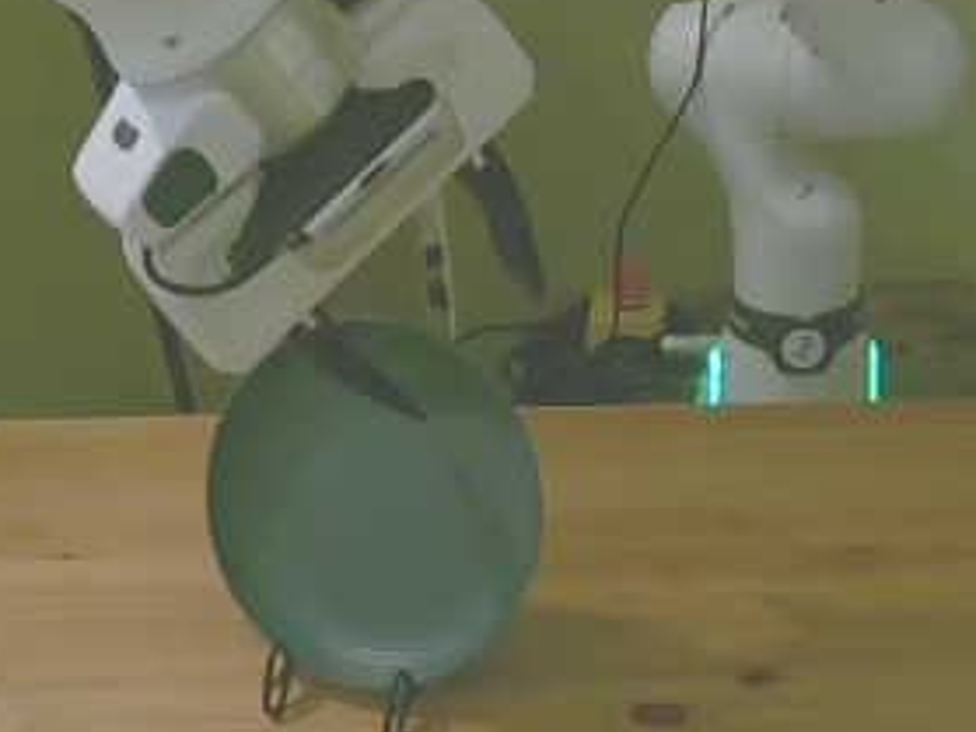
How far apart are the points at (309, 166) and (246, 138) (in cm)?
5.1
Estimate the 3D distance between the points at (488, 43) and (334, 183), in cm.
9.2
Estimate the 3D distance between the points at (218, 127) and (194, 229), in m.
0.05
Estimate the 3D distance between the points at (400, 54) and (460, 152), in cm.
5.6
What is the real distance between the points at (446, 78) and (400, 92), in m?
0.02
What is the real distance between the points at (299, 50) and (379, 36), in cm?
5.3
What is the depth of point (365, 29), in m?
0.57
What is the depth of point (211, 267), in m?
0.58
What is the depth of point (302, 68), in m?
0.53
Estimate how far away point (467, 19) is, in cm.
58.8
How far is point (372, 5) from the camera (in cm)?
57.6
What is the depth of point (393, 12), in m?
0.57
